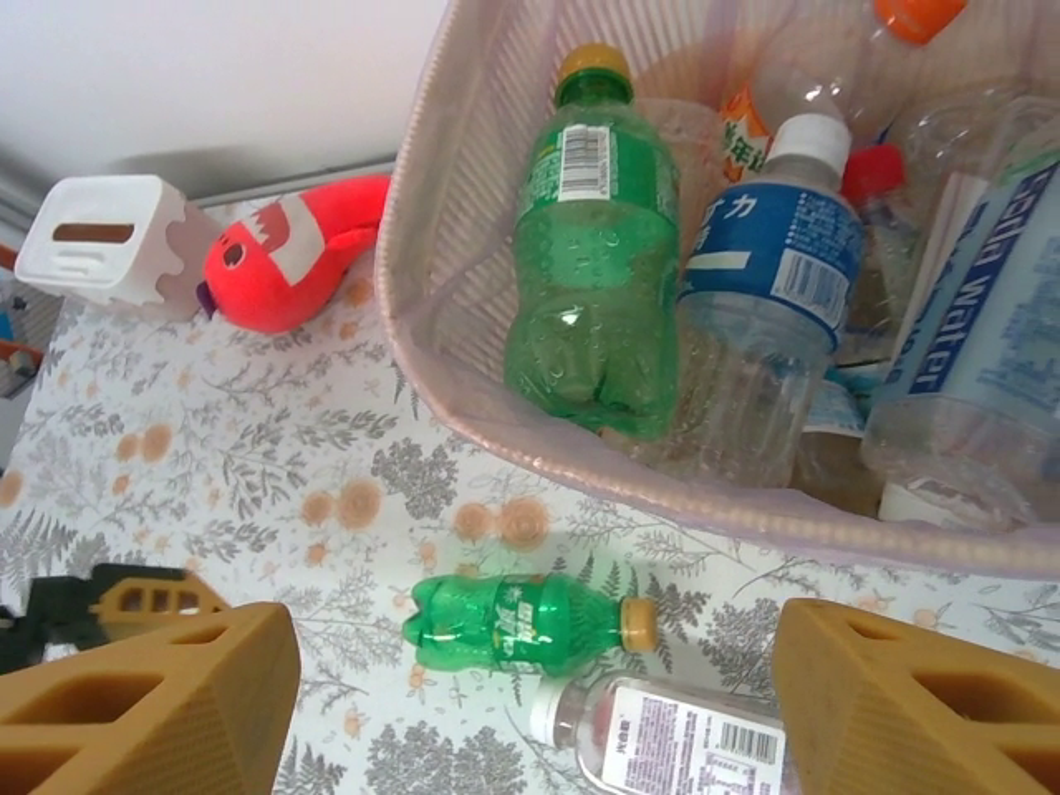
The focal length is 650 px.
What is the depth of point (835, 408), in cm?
27.1
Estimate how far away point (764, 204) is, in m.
0.23
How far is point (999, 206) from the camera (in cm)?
20.1
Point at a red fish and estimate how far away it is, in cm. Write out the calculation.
Pixel: (277, 264)
Edges: (273, 205), (329, 299)
Apparent size = sqrt((329 - 273)^2 + (299 - 205)^2) = 109 px
True size ≈ 9.1 cm
Depth = focal length * true size / apparent size = 650 * 9.1 / 109 = 54.3 cm
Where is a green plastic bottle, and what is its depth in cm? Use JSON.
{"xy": [590, 355], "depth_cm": 20.2}
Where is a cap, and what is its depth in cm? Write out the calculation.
Pixel: (819, 136)
Edges: (775, 134), (848, 148)
Apparent size = sqrt((848 - 775)^2 + (148 - 134)^2) = 74 px
True size ≈ 2.9 cm
Depth = focal length * true size / apparent size = 650 * 2.9 / 74 = 25.5 cm
